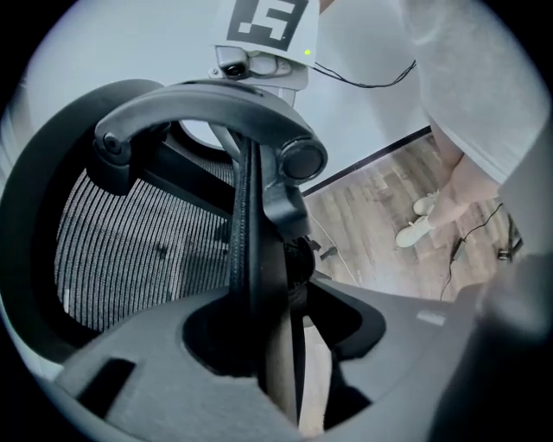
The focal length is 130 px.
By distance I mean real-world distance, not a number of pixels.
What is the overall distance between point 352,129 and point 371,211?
0.591m

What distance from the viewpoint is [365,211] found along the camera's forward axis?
840 mm

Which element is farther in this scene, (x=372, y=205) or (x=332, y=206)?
(x=332, y=206)

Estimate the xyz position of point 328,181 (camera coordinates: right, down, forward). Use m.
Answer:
(0.445, -0.342, 1.083)

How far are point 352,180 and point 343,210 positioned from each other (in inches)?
10.45

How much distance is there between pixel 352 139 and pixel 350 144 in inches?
1.70

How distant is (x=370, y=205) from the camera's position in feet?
2.725

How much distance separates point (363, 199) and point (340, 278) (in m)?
0.606

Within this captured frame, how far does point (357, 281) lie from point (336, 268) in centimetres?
17.5

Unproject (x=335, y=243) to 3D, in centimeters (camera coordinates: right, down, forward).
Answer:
(43.5, 17.9, 93.2)

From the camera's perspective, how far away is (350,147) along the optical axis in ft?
2.704

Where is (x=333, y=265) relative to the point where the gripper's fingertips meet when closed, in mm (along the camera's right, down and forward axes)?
(399, 283, 788)

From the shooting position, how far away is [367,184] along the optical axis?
0.875 m

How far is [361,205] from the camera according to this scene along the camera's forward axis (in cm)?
87.1

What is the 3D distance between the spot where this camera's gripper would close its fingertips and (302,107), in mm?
866

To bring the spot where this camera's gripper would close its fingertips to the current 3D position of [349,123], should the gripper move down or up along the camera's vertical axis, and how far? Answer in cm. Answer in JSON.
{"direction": "up", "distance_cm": 69.6}

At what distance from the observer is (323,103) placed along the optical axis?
590 millimetres

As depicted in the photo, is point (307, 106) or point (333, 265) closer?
point (307, 106)

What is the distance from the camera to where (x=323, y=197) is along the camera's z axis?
111.5 centimetres

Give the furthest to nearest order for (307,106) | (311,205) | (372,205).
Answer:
(311,205)
(372,205)
(307,106)

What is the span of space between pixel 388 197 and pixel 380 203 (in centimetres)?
7.3

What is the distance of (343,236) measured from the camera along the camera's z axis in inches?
35.79

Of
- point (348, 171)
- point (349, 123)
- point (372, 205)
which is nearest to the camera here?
point (349, 123)

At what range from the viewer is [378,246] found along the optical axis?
0.724m

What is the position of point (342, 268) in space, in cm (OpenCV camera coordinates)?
(45.9, 34.8, 84.4)

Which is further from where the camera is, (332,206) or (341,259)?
(332,206)
